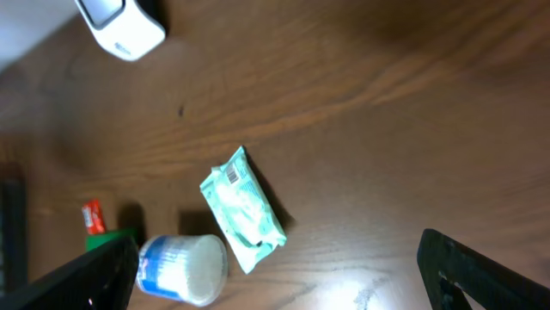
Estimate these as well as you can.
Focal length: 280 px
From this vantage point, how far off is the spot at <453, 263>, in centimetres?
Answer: 7.6 centimetres, roughly.
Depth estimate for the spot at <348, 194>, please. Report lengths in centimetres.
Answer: That's 31.1 centimetres.
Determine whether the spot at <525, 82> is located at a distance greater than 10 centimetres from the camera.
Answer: Yes.
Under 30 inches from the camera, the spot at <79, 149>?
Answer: Yes.
